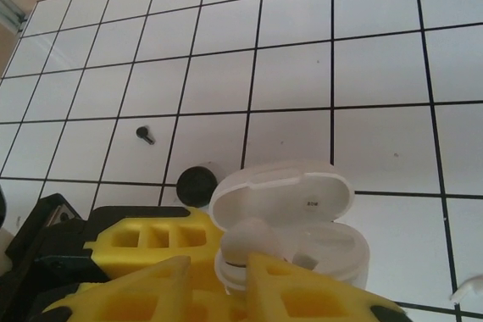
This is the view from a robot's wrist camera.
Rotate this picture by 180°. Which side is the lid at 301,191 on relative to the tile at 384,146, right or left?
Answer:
right
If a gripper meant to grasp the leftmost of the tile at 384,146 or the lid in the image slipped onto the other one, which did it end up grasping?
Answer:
the tile
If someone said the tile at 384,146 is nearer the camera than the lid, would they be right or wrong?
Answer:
wrong
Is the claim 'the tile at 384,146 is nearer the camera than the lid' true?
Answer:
no
